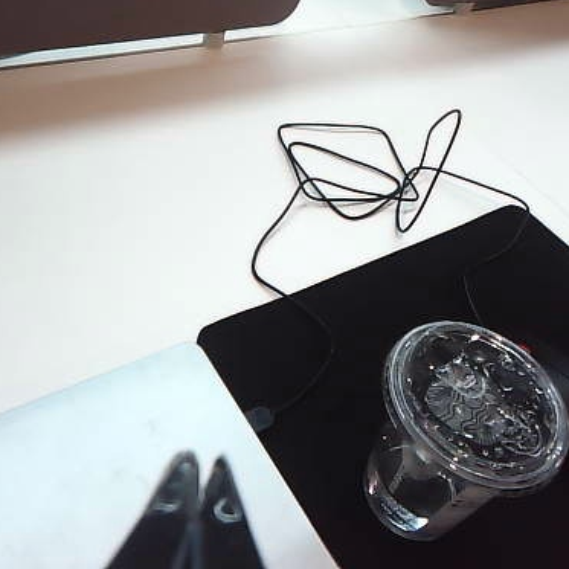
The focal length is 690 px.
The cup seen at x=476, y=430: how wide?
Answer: approx. 8.8 centimeters
